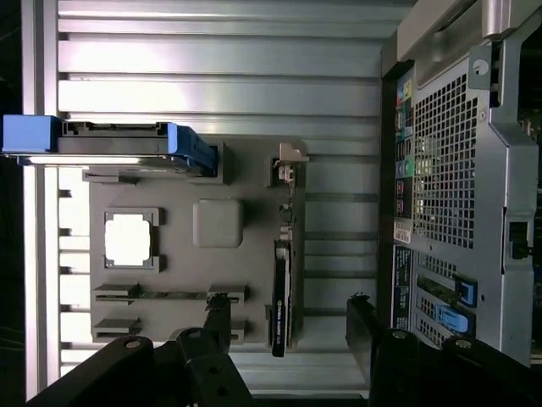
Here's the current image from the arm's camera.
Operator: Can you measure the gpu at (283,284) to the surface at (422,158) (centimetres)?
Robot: About 15.2 centimetres apart.
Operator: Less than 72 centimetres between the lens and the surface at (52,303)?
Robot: Yes.
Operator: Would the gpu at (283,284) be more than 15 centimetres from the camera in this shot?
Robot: Yes.
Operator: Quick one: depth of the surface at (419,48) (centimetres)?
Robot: Its depth is about 26.1 centimetres.
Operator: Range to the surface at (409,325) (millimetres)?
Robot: Somewhere near 327 millimetres.
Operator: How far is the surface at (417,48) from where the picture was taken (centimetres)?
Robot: About 26.1 centimetres.
